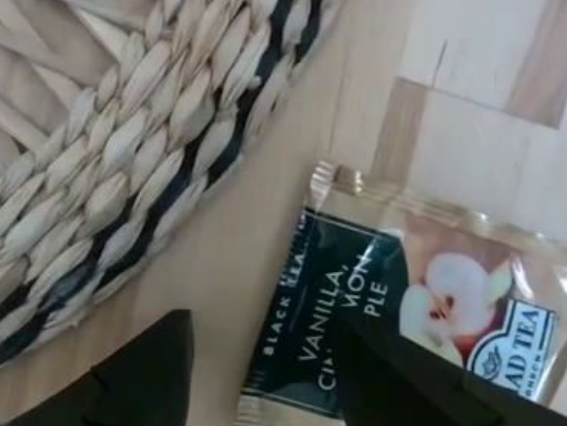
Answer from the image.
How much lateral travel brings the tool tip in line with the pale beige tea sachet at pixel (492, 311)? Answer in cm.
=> right 5.5 cm
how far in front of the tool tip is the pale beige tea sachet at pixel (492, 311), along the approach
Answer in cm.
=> approximately 0.8 cm
